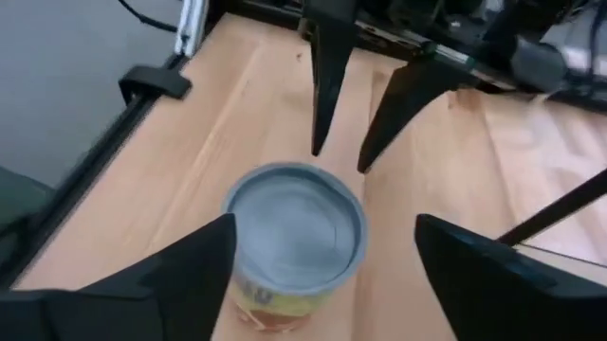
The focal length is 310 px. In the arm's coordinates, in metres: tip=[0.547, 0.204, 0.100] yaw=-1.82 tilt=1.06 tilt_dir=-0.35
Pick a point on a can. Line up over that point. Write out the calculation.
Can: pixel (296, 208)
Spot straight below the gripper: (314, 260)
Gap right in the picture ~ -0.008 m
Gap up in the picture ~ 0.025 m
Picture right, in the arm's axes = (cos(yaw), sin(yaw)) = (cos(-1.82), sin(-1.82)) = (-0.247, -0.969)
Picture up, in the arm's axes = (-sin(yaw), cos(yaw)) = (0.969, -0.247)
Move = gap right * picture right + gap up * picture up = -0.008 * (-0.247, -0.969) + 0.025 * (0.969, -0.247) = (0.026, 0.002) m
New position = tip + move = (0.547, 0.204) + (0.026, 0.002) = (0.573, 0.206) m
Distance to move = sqrt(0.026**2 + 0.002**2) = 0.026 m
Lined up already (within 0.02 m)? 0.026 >= 0.02, so no
